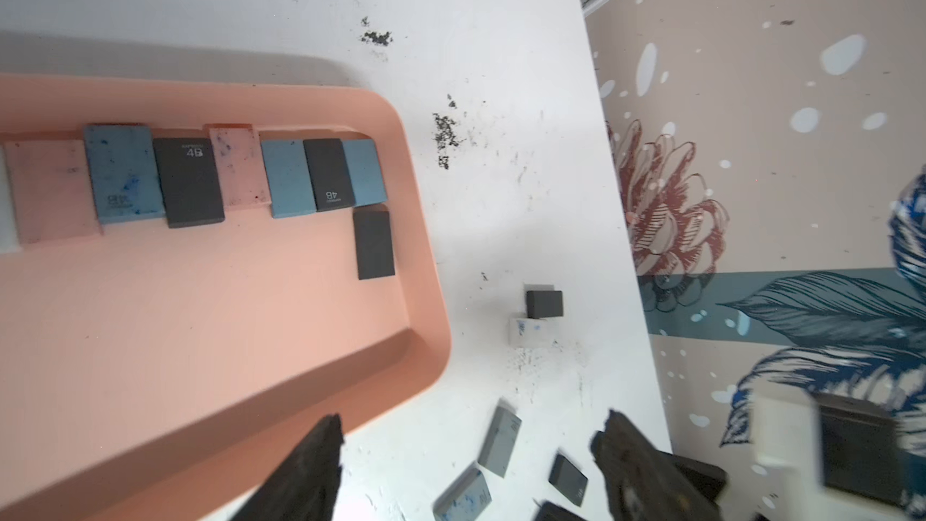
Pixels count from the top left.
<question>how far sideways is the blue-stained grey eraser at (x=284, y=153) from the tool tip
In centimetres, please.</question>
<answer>Left by 11.7 cm.</answer>
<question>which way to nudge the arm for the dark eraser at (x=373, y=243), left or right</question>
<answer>Left.</answer>
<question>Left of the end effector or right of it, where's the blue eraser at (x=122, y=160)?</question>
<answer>Left.</answer>
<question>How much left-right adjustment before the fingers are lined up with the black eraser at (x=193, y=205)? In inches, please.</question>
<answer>Left by 5.8 in.</answer>
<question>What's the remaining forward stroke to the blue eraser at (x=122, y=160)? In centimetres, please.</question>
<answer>11.2 cm.</answer>
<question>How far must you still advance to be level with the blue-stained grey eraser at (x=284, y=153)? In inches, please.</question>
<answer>6.3 in.</answer>
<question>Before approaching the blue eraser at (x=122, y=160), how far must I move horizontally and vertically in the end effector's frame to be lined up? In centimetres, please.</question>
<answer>Left by 17.3 cm, up by 3.3 cm.</answer>
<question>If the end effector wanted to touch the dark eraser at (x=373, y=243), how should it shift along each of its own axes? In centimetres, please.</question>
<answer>Left by 6.8 cm, down by 3.9 cm, forward by 16.2 cm.</answer>
